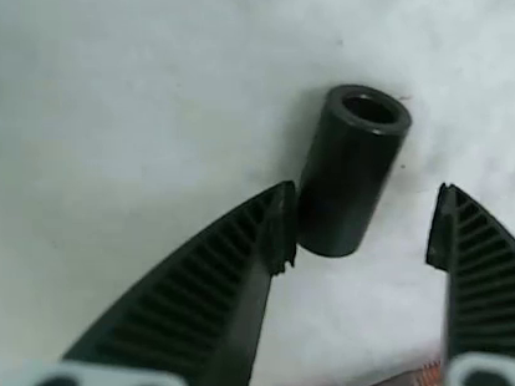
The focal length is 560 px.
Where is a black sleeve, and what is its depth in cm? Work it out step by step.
Pixel: (351, 167)
Opposite edges: (310, 250), (376, 90)
Apparent size = sqrt((376 - 310)**2 + (250 - 90)**2) = 173 px
True size ~ 4.2 cm
Distance = focal length * true size / apparent size = 560 * 4.2 / 173 = 13.6 cm
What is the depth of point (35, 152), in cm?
13.5
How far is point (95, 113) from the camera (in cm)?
13.0
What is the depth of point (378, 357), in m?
0.17
